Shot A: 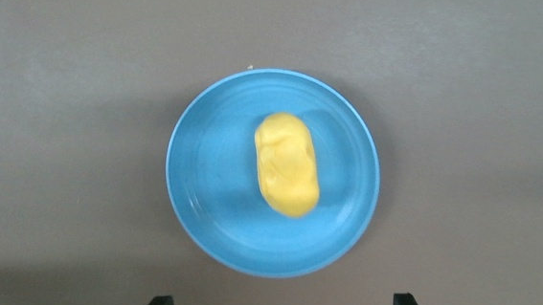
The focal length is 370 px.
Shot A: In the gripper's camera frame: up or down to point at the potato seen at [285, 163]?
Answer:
Up
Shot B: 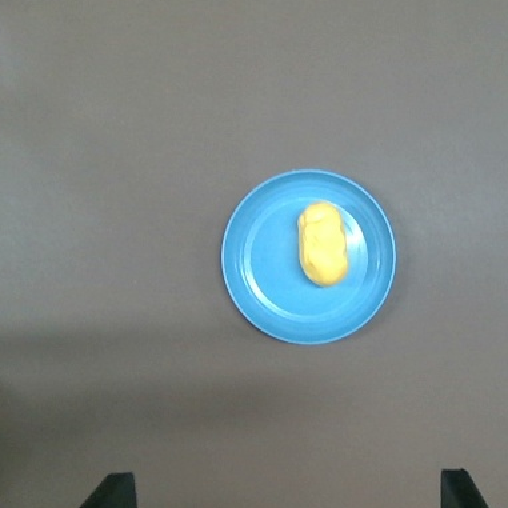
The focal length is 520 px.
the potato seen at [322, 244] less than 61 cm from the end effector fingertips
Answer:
Yep
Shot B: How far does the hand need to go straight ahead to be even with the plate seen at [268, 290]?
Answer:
~44.3 cm
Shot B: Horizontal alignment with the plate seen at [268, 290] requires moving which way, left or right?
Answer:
Left
